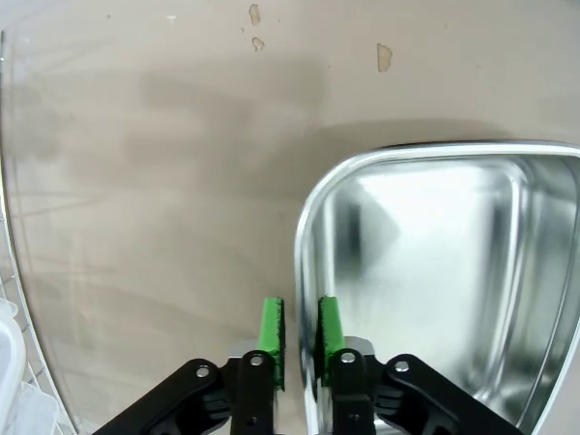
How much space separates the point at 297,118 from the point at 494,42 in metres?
0.103

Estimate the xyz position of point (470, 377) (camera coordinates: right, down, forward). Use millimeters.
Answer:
(111, 98, 180)

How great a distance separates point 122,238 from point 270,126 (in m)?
0.092

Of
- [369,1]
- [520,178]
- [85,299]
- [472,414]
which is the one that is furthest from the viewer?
[85,299]

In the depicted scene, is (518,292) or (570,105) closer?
(570,105)

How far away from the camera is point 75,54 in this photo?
13.8 centimetres

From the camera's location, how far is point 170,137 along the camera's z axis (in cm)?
14.9

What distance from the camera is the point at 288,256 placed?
0.531 feet

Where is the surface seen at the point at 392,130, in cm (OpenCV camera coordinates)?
(4.5, -3.8, 14.5)

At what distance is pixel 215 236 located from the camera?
0.526 ft

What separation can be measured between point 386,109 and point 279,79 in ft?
0.155

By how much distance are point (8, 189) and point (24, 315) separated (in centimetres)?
8.4

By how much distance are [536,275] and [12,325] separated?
0.278m

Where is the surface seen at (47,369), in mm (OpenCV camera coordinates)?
(-172, 108, 190)

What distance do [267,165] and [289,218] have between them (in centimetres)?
2.6

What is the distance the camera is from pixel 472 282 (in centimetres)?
16.6

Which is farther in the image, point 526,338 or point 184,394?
point 526,338

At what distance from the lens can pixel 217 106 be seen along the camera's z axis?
0.145 metres

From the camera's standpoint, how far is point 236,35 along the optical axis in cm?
13.6

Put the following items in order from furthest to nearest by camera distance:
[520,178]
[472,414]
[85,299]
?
1. [85,299]
2. [520,178]
3. [472,414]

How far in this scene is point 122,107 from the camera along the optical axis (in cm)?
14.5

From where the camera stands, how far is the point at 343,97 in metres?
0.142

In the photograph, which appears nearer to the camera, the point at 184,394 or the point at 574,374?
the point at 184,394
